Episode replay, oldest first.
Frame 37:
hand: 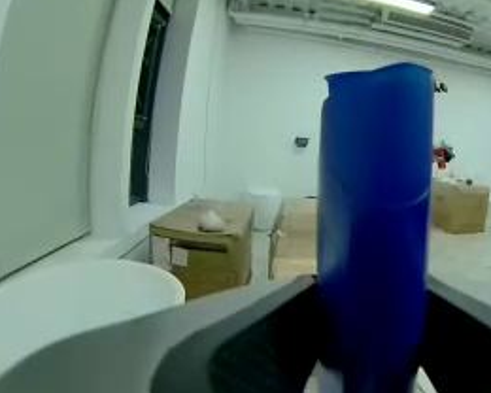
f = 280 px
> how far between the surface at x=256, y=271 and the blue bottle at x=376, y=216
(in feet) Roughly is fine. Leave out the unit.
7
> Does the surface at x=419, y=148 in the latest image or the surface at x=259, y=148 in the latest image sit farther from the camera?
surface at x=259, y=148 in the latest image
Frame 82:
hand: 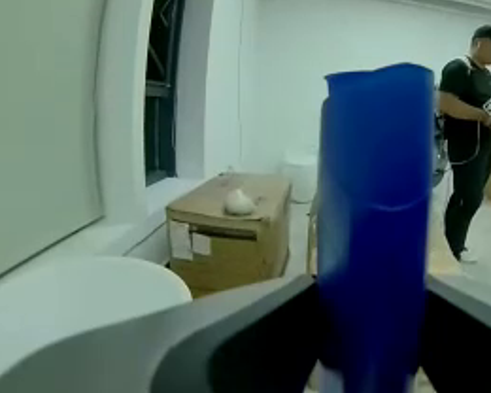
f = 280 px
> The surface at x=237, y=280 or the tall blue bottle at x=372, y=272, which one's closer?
tall blue bottle at x=372, y=272
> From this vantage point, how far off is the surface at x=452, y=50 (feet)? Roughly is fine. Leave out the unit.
8
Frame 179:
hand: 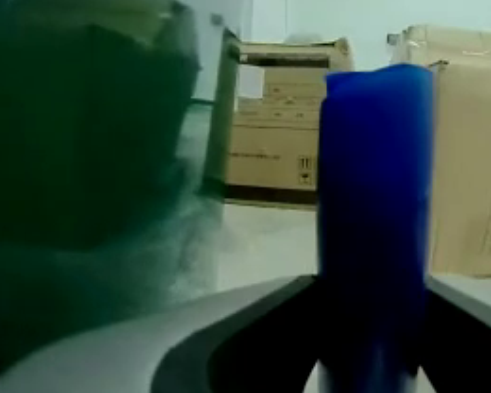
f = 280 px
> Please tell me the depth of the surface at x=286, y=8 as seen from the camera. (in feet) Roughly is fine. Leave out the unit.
7
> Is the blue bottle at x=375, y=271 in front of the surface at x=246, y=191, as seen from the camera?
yes
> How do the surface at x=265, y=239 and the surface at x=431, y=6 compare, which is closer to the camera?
surface at x=265, y=239
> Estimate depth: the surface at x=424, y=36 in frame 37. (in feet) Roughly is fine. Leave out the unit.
9
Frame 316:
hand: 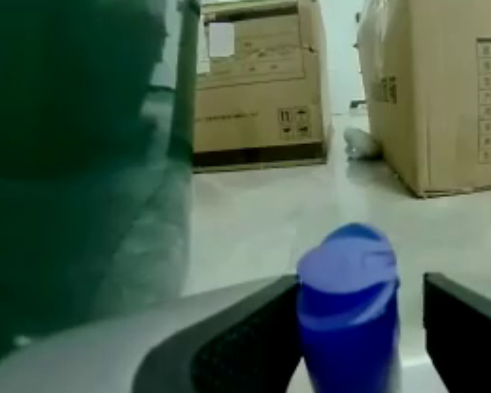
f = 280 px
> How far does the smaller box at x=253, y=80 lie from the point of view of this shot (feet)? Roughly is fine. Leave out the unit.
3
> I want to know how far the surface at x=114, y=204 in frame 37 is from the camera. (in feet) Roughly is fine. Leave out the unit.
5
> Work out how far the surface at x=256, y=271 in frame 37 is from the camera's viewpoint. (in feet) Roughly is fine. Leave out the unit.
7
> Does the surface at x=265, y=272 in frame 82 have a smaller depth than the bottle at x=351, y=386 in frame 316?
no
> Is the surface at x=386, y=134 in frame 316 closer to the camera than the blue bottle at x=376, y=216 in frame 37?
no
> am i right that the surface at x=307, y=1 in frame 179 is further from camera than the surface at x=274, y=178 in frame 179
yes
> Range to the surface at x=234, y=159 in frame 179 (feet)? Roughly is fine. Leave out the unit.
3
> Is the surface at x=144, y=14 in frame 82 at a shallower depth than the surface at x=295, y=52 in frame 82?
yes
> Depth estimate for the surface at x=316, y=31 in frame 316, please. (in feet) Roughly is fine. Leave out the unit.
2
